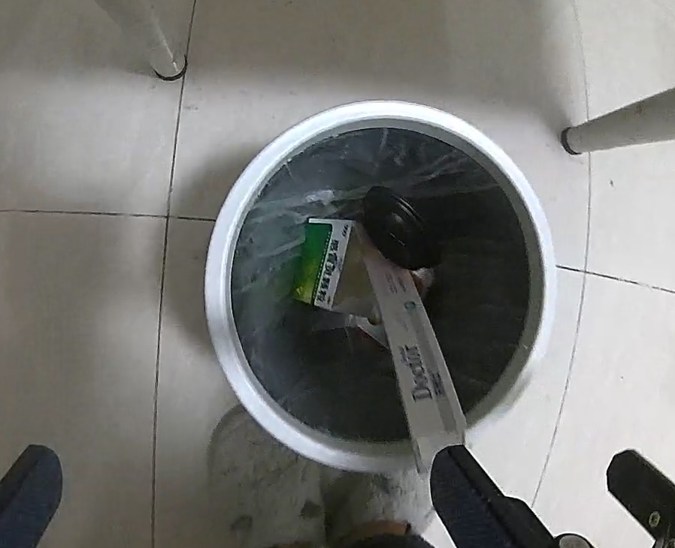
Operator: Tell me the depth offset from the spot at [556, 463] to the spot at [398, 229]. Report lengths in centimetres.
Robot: -23.5
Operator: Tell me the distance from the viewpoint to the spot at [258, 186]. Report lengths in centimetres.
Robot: 29.3
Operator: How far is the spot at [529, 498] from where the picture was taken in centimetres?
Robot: 64.4
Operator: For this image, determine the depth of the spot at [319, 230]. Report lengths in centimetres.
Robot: 44.9
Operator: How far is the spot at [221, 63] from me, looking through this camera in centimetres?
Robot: 53.2
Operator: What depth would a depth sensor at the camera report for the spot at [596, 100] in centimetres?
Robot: 63.2
